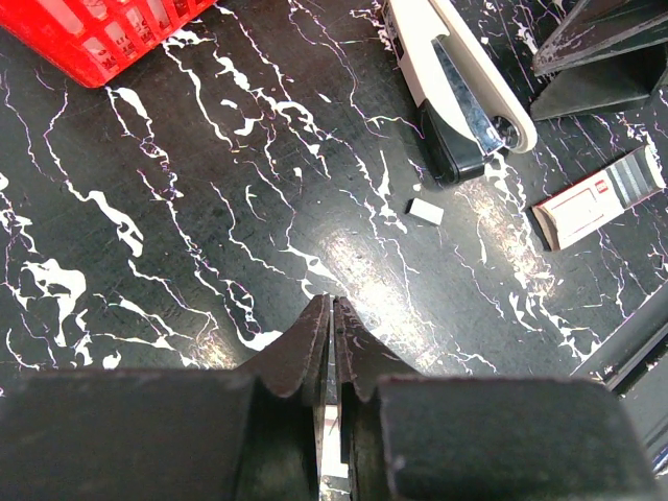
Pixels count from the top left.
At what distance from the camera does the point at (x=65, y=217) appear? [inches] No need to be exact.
The depth is 10in.

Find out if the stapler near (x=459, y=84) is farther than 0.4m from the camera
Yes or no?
no

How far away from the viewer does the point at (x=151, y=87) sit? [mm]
Roughly 279mm from the viewpoint.

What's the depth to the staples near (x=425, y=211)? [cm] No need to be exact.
30cm or so.

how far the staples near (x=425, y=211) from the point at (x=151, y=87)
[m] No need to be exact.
Roughly 0.21m in a straight line.

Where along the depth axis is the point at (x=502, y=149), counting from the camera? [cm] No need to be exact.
Depth: 32cm.

